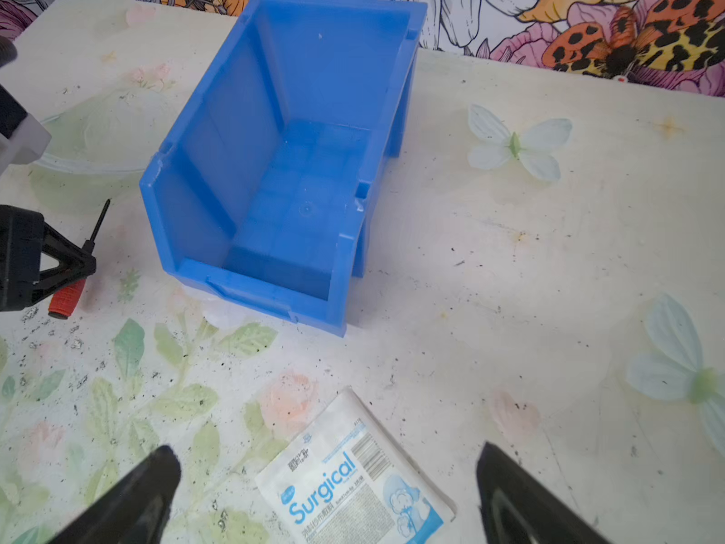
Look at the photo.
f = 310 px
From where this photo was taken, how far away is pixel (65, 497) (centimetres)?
21
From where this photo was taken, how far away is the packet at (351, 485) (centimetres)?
22
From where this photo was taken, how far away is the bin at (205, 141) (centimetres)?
23
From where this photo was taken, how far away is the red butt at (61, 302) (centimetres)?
24
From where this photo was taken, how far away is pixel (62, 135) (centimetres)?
35
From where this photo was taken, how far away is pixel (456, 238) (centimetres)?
31
